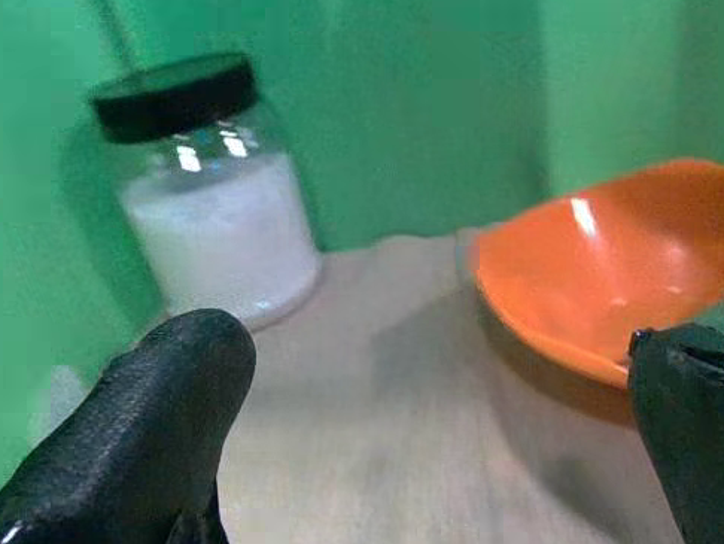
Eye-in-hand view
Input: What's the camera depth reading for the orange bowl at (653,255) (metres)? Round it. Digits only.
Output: 0.35
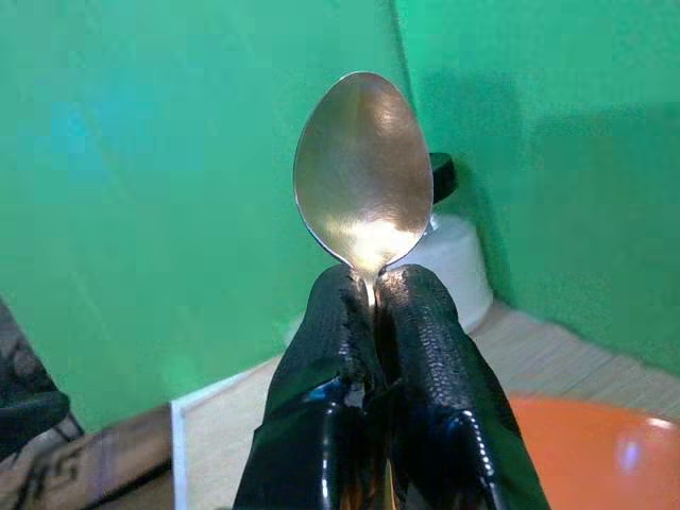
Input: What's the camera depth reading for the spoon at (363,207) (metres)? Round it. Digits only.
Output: 0.12
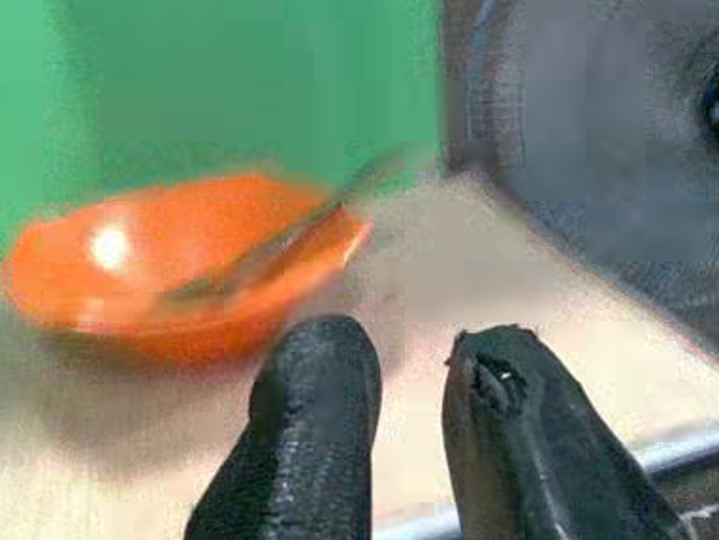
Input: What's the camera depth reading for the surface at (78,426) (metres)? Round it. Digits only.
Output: 0.37
